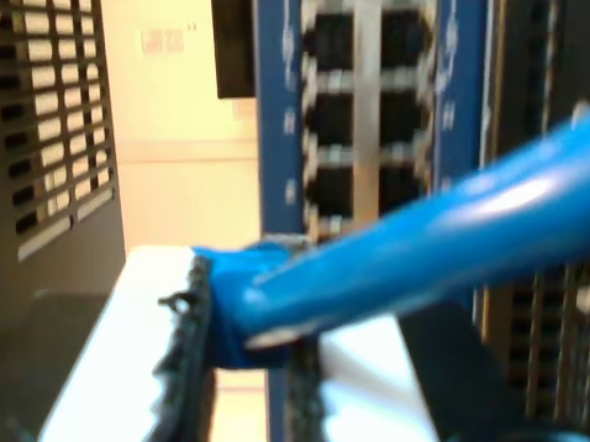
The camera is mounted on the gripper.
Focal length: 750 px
Give me the width of the port @ (404, 27), please. I need it in millimeters.
Around 10 mm, I'd say.

